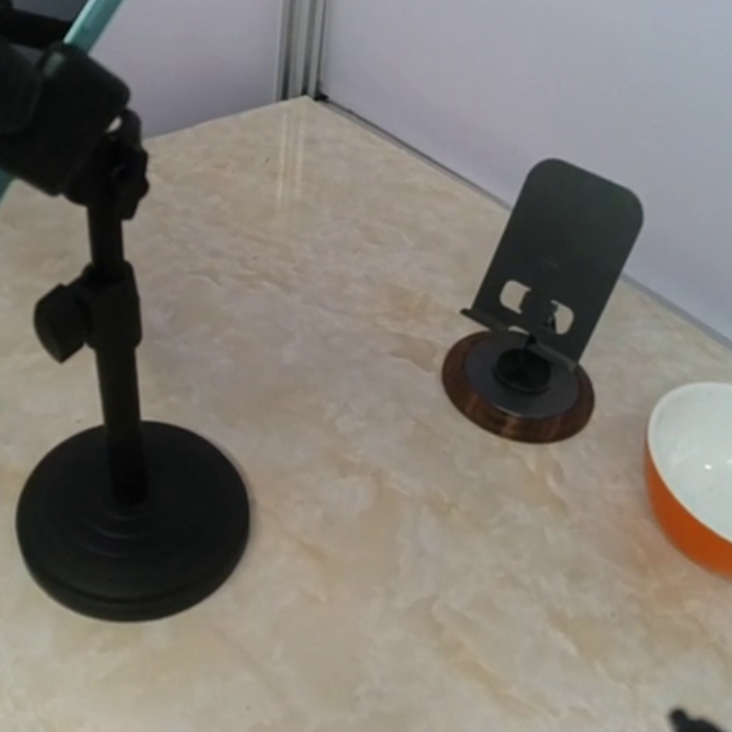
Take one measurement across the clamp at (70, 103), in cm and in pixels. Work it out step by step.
Physical size ~ 3.5 cm
Edge pixels: (21, 178), (97, 63)
Size in pixels = sqrt((97 - 21)**2 + (178 - 63)**2) = 138 px
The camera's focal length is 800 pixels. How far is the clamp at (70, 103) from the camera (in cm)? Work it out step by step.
Depth = focal length * physical size / size in pixels = 800 * 3.5 / 138 = 20.3 cm
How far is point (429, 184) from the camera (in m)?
0.657
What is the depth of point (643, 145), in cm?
55.8
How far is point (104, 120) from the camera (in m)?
0.198
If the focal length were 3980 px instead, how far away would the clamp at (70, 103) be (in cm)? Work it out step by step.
Depth = focal length * physical size / size in pixels = 3980 * 3.5 / 138 = 100.9 cm
